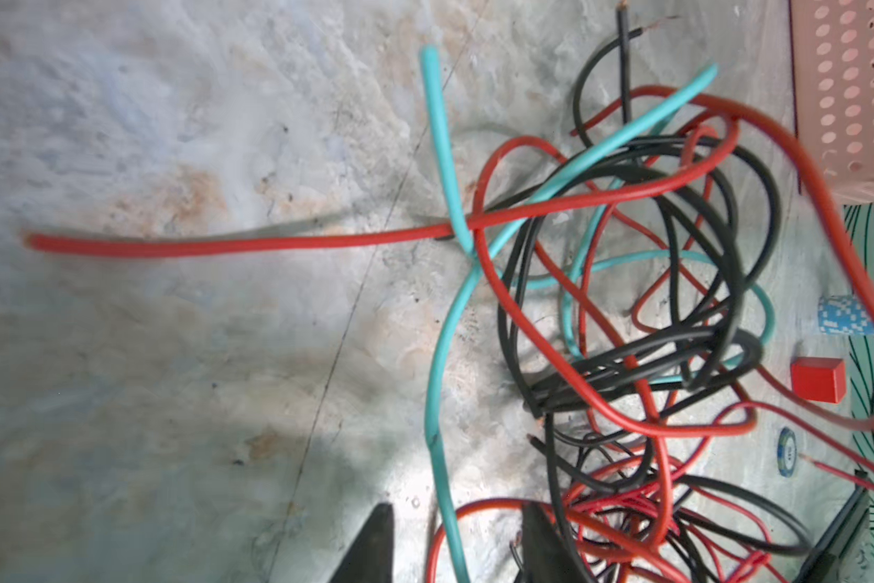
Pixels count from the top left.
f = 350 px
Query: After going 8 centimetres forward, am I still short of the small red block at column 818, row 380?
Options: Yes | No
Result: Yes
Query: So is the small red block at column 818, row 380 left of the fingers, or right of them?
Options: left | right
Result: right
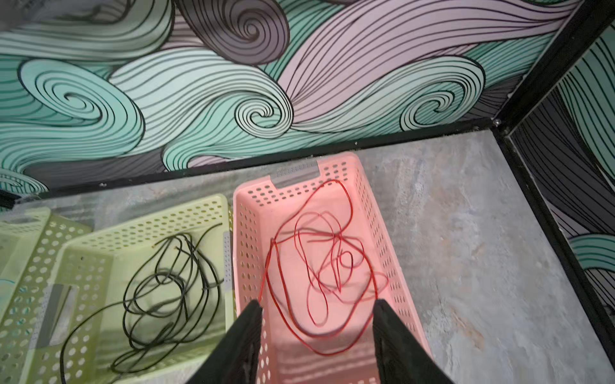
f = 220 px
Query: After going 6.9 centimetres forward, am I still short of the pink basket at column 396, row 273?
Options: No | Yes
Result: Yes
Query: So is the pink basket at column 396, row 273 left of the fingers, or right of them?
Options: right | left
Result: right
